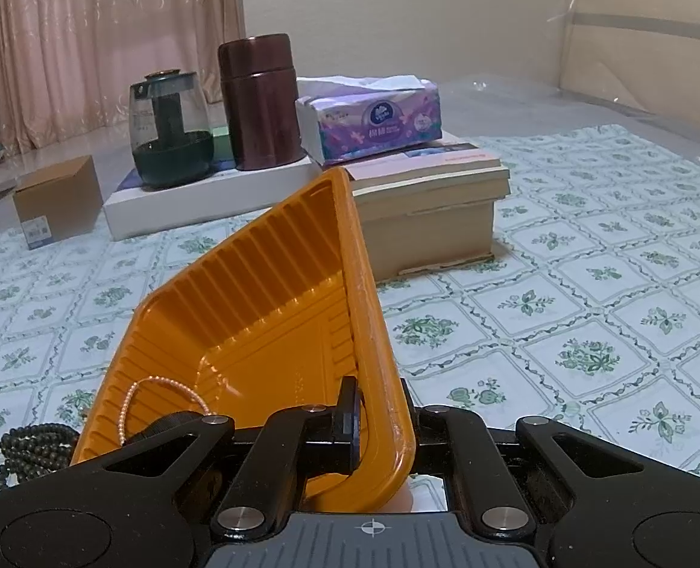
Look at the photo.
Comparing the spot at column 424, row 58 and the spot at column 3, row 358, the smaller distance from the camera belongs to the spot at column 3, row 358.
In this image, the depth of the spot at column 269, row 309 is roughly 36 cm.
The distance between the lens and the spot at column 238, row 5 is 130 cm.
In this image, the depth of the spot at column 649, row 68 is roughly 114 cm.
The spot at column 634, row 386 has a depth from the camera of 28 cm.
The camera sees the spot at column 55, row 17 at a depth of 157 cm.
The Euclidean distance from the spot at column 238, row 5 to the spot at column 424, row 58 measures 68 cm.
